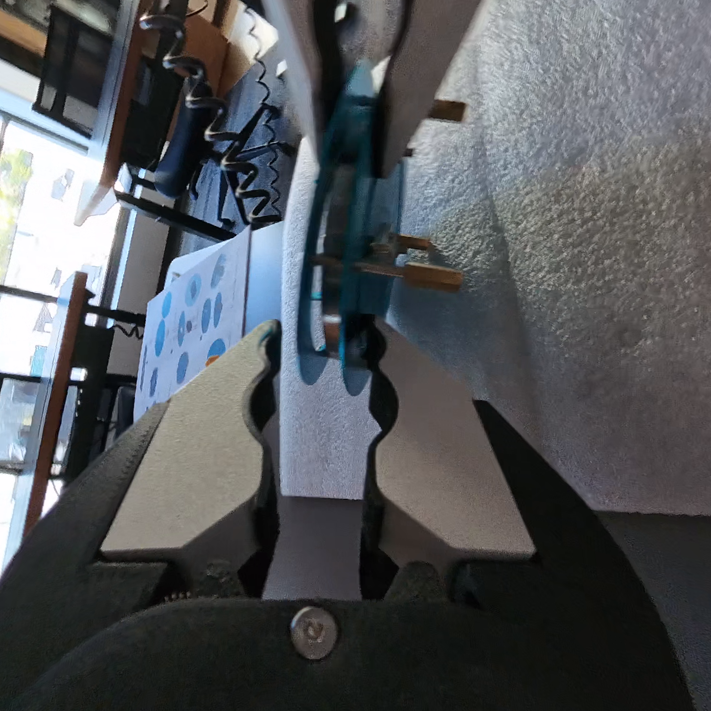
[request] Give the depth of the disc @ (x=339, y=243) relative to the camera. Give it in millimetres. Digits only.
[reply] 108
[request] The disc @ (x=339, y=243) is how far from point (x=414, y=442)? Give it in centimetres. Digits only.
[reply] 5.7
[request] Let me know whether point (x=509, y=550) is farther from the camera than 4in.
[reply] no
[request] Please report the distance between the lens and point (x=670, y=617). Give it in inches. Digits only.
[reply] 4.7
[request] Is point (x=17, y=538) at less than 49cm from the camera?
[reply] no
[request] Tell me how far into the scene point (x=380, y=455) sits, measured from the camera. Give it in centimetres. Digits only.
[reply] 8.0
